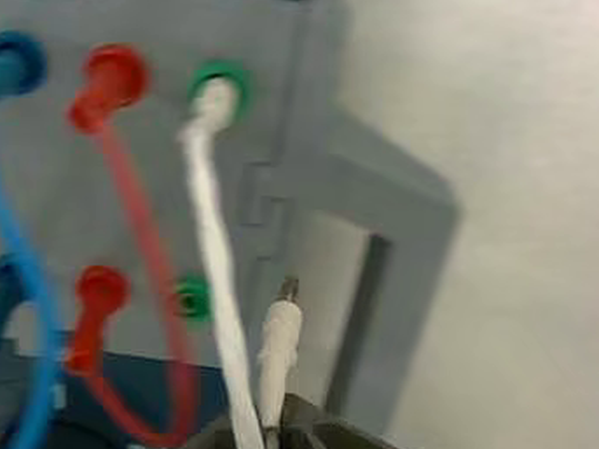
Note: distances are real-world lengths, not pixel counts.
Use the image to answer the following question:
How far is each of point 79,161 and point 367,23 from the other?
117 millimetres

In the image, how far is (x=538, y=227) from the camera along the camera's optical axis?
11.25 inches

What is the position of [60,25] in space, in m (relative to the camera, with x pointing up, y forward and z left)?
(0.043, 0.161, 0.052)

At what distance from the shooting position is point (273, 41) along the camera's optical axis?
16.5 centimetres

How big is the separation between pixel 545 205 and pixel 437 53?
0.234 feet

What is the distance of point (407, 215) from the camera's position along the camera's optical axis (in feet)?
0.606

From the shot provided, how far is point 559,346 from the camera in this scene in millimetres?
311

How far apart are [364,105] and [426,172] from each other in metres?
0.074

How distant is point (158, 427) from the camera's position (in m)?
0.213

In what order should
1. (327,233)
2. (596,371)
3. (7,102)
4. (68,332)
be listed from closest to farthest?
1. (7,102)
2. (68,332)
3. (327,233)
4. (596,371)

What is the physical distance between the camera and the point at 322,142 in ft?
0.577

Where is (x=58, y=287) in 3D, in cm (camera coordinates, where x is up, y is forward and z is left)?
(-1.7, 19.1, 6.4)

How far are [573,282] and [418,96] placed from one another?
9.9 cm

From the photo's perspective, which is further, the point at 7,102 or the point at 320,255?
the point at 320,255

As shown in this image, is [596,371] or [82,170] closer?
[82,170]

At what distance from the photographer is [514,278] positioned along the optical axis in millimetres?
295

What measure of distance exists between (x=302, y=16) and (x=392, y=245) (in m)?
0.060

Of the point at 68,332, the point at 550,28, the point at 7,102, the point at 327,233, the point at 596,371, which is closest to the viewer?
the point at 7,102

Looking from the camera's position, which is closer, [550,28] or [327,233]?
[550,28]

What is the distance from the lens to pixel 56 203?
0.590 feet

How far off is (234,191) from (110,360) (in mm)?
63

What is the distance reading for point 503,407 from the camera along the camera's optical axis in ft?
1.066

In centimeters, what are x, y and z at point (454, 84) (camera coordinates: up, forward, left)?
(4.6, 26.0, -5.1)
